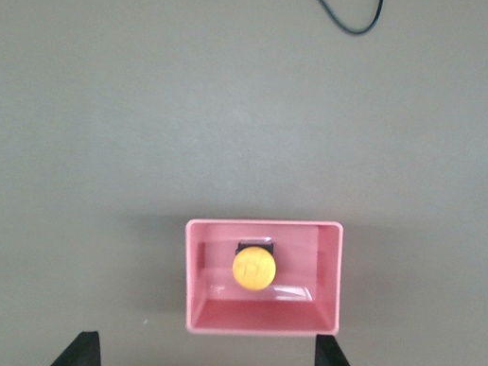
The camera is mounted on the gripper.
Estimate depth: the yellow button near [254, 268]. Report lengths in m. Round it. Somewhere near 0.33m.
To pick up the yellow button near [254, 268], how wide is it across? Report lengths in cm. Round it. Maybe 4cm.
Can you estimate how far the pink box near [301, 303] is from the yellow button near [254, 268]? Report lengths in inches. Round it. Roughly 4in in a straight line.
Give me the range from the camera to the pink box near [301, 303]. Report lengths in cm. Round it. That's 41cm.
